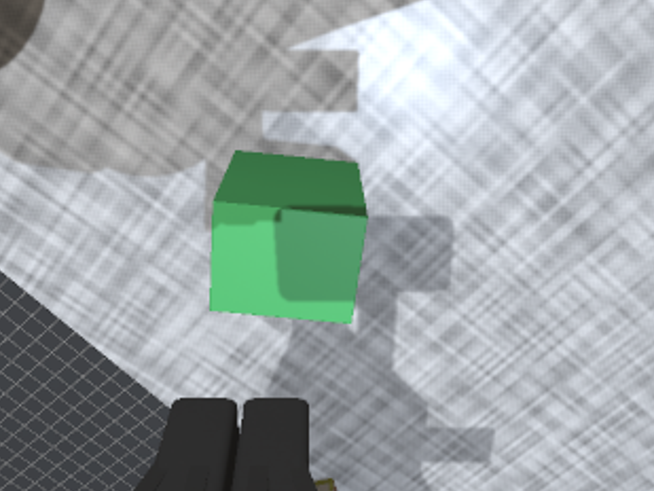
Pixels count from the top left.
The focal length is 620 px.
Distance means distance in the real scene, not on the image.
Q1. Now find how far the spot at pixel <111, 335> is from the spot at pixel <458, 193>. Use a full sentence.
A1. From the spot at pixel <458, 193> to the spot at pixel <111, 335> it is 15.3 centimetres.

Q2. Tell me the distance from the viewpoint to the block at <286, 238>. Use a full sentence.
A2. The distance from the camera to the block at <286, 238> is 18.1 centimetres.

Q3. Please give distance of the block at <286, 238> from the spot at pixel <45, 477>. Use a full sentence.
A3. Measured point to point, the block at <286, 238> and the spot at pixel <45, 477> are 20.1 centimetres apart.

